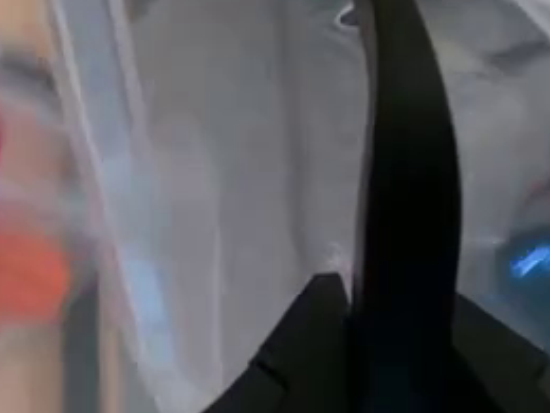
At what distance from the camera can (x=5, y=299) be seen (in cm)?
45.9

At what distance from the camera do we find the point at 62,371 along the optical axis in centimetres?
47.7

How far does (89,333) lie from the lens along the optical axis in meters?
0.501

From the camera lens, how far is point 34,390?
46.0 cm

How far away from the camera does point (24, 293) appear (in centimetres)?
47.1

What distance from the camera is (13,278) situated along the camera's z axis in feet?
1.531

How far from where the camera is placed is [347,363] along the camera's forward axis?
0.079m

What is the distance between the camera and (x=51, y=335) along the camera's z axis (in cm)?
47.8

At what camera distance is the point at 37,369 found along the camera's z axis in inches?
18.28
